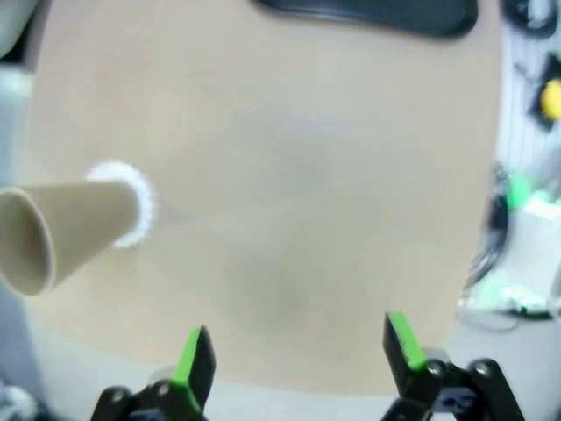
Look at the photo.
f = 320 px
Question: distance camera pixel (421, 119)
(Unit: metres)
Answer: It's about 0.294 m away.

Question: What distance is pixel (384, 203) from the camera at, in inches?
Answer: 12.4 in, roughly.

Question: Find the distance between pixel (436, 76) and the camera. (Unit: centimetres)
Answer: Estimated at 28.3 cm.

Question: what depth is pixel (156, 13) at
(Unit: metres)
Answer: Estimated at 0.289 m.

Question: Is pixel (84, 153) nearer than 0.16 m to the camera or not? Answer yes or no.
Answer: no

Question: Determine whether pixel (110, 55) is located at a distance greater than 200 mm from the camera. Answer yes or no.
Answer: yes

